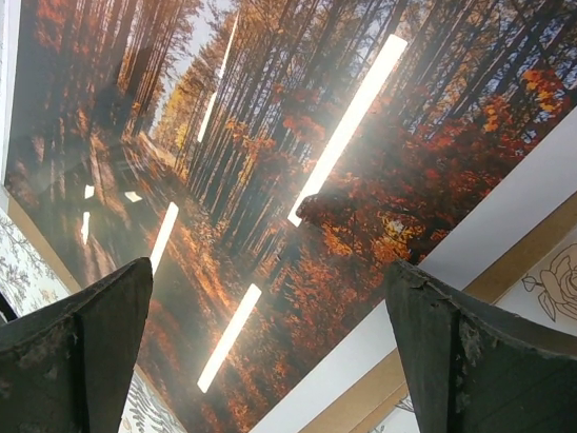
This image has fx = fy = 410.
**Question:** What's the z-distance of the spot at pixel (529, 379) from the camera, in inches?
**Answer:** About 2.7in.

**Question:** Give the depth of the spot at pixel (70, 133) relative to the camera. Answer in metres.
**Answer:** About 0.255m.

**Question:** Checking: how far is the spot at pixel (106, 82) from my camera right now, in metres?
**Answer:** About 0.223m.

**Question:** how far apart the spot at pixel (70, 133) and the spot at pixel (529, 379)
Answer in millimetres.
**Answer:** About 270mm.

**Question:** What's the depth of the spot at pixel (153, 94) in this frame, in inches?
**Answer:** About 8.1in.

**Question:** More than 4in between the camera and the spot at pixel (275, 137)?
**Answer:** Yes.

